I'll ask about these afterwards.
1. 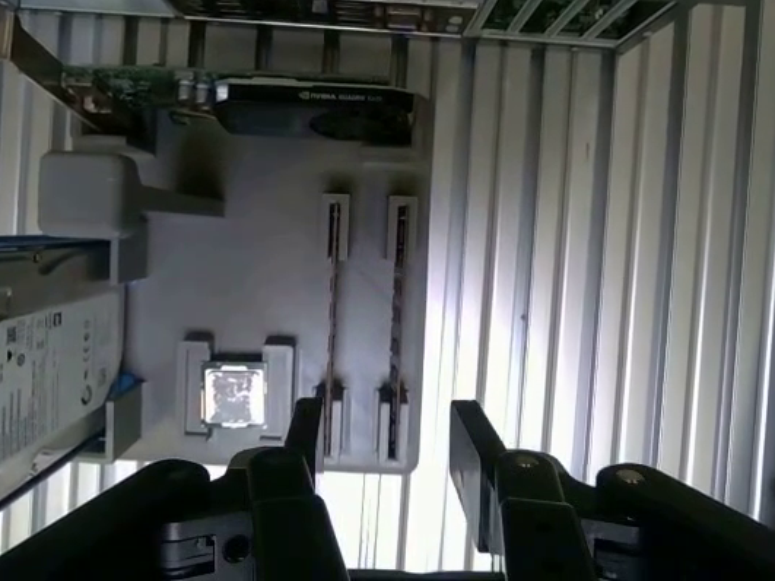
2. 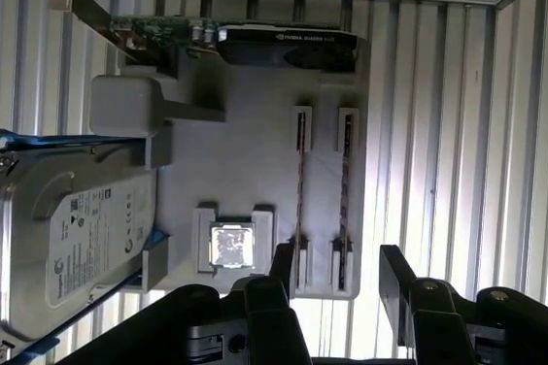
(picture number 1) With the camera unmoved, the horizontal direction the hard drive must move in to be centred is right.
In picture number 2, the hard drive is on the left.
